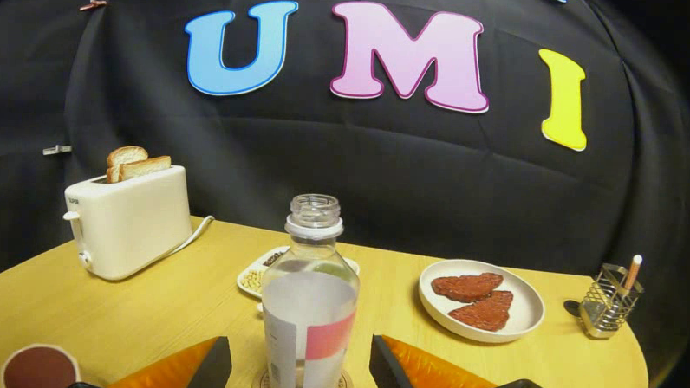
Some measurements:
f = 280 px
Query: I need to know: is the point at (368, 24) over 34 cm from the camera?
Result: Yes
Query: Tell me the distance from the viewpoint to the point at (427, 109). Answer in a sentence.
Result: The camera sees the point at (427, 109) at a depth of 56.8 cm.
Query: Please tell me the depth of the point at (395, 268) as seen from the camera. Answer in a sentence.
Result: In camera coordinates, the point at (395, 268) has a depth of 44.7 cm.
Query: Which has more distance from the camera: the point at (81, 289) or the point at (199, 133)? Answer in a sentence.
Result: For the point at (199, 133) versus the point at (81, 289), the deeper object is the point at (199, 133).
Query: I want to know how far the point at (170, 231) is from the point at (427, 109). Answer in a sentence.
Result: Measured in 3D, the distance from the point at (170, 231) to the point at (427, 109) is 58.0 cm.
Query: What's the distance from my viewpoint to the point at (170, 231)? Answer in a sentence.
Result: From the lens, the point at (170, 231) is about 43.7 cm away.
